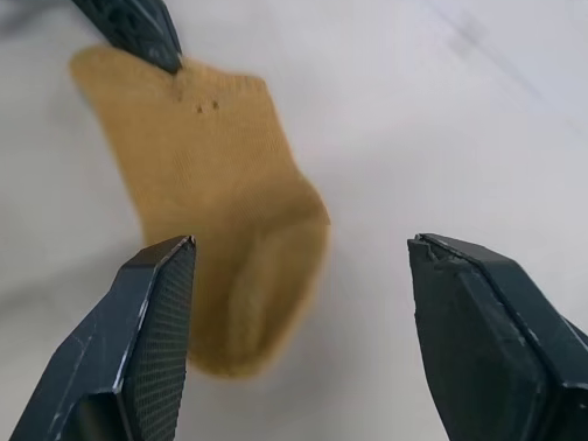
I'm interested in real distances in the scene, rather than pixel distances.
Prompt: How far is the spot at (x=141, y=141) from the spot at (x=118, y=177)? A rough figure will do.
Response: 2 centimeters

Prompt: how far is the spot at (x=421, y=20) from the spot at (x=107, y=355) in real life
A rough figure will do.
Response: 33 centimeters

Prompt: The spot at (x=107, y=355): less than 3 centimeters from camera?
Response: no

